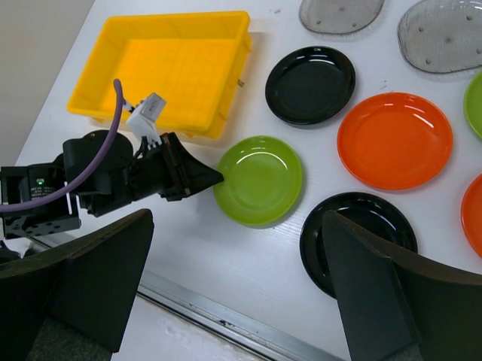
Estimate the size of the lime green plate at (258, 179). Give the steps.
Actual size ~ 15.0 cm
Opposite edges: (252, 226), (265, 136)
Size in the image = sqrt((265 - 252)**2 + (226 - 136)**2) = 91 px
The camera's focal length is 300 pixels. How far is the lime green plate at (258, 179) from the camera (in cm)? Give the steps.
Distance from the camera = focal length * actual size / size in the image = 300 * 15.0 / 91 = 49.5 cm
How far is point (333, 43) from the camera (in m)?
0.520
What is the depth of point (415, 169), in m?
0.412
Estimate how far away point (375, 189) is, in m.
0.426
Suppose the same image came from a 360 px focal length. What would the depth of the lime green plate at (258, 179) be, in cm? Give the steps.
Distance from the camera = focal length * actual size / size in the image = 360 * 15.0 / 91 = 59.3 cm
